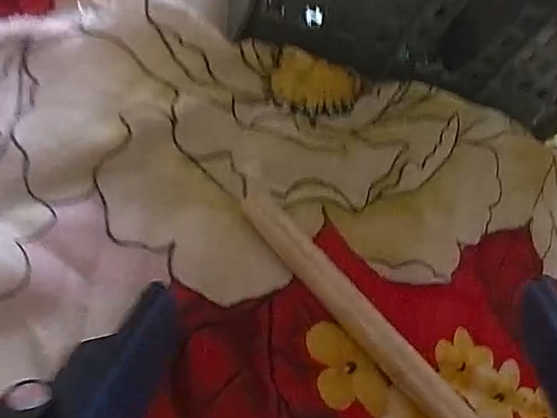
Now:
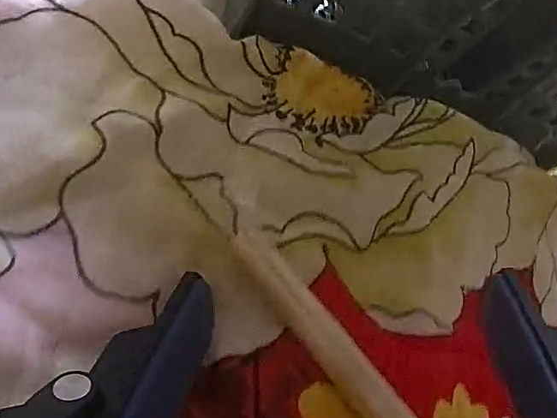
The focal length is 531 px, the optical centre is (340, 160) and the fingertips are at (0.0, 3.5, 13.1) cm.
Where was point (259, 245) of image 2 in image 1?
[266, 207]
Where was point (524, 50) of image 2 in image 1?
[493, 28]
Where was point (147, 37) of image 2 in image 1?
[161, 49]
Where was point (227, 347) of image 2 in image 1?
[243, 291]
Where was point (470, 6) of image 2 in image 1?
out of view
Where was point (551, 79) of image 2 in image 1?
[525, 52]
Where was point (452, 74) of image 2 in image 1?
[435, 58]
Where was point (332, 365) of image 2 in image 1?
[337, 309]
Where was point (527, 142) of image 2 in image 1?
[517, 114]
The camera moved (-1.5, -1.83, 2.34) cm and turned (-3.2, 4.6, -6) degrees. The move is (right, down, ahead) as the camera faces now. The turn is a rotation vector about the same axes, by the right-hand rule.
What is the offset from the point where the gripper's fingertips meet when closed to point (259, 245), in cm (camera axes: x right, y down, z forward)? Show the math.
Match in image 1: (266, 207)
Lens distortion: small
Without the rotation = (266, 207) rotated by (3.2, -4.6, 6) degrees = (219, 167)
Disparity in y = 167 - 245 = -78 px
Pixels from centre = 167 - 160 = 7 px
Depth = (focal length * move down - pixels from centre * move ahead) / disparity = (531 * (-1.83) - 7 * 2.34) / (-78) = (-971.73 - 16.38) / (-78) = -988.11 / (-78) = 12.7 cm
Right of the camera = (x - centre x) * depth / focal length = (259 - 340) * 12.7 / 531 = -1.9 cm
Down from the camera = (y - centre y) * depth / focal length = (245 - 160) * 12.7 / 531 = 2.0 cm
Offset = (right, down, depth) - fingertips = (-1.9, 2.0, 12.7) - (0.0, 3.5, 13.1) = (-1.9, -1.5, -0.4) cm
Would the fingertips close on that exact spot? maybe
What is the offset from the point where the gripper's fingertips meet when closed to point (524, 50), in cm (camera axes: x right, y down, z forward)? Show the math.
Match in image 1: (493, 28)
Lens distortion: large, but it has little effect on this depth
Without the rotation = (493, 28) rotated by (3.2, -4.6, 6) degrees = (464, 14)
Disparity in x = 464 - 524 = -60 px
Pixels from centre = 464 - 340 = 124 px
Depth = (focal length * move right - pixels from centre * move ahead) / disparity = (531 * (-1.5) - 124 * 2.34) / (-60) = (-796.5 - 290.16) / (-60) = -1086.66 / (-60) = 18.1 cm
Right of the camera: about 6.7 cm
Down from the camera: about -4.0 cm
Offset = (right, down, depth) - fingertips = (6.7, -4.0, 18.1) - (0.0, 3.5, 13.1) = (6.7, -7.5, 5.0) cm
Would the fingertips close on that exact spot? no
